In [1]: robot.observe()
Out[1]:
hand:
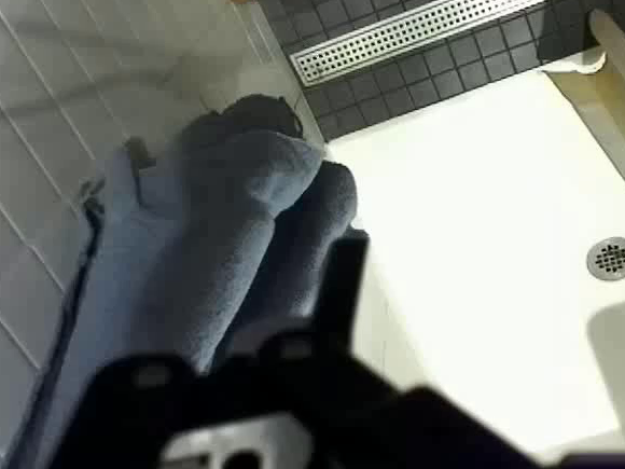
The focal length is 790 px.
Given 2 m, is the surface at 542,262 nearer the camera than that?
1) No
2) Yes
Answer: 2) Yes
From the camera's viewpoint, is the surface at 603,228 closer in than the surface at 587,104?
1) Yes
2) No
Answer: 2) No
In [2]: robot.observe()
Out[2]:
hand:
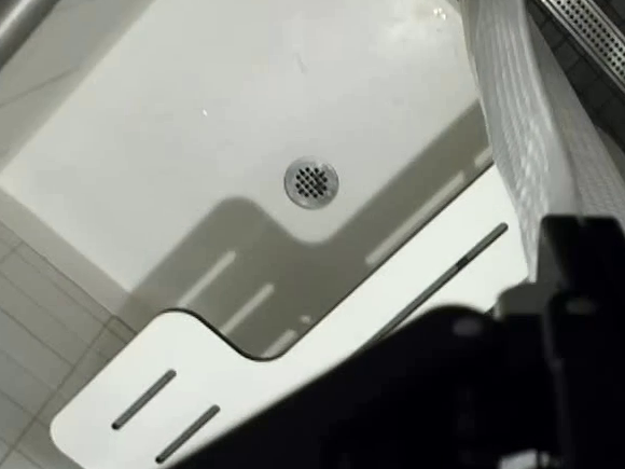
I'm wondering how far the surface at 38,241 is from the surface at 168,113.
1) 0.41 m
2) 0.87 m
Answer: 1) 0.41 m
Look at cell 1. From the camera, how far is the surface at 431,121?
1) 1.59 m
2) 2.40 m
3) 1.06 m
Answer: 1) 1.59 m
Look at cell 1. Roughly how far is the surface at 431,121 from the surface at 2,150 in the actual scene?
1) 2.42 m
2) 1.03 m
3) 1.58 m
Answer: 2) 1.03 m
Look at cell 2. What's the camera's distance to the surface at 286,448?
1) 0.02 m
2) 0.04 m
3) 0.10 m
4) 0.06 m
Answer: 3) 0.10 m
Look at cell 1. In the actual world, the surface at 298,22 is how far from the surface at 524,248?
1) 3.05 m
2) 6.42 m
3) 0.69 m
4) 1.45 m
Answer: 3) 0.69 m
